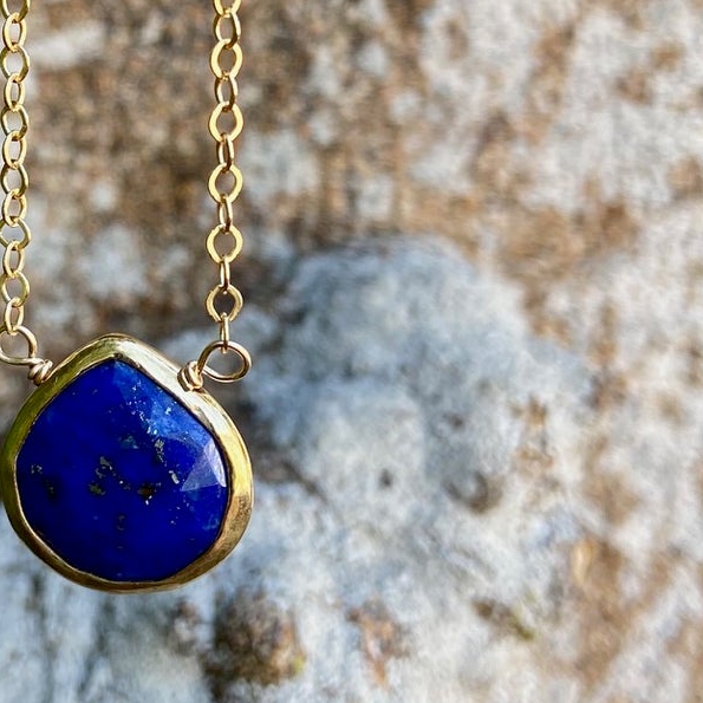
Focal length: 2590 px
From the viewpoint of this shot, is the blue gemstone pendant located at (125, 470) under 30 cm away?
Yes.
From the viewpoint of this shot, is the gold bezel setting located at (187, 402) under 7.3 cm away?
No.
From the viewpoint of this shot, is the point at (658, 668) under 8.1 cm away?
No.
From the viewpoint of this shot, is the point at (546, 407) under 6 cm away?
No.
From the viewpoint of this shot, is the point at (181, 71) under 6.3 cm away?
No.
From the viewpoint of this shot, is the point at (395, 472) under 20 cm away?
Yes.
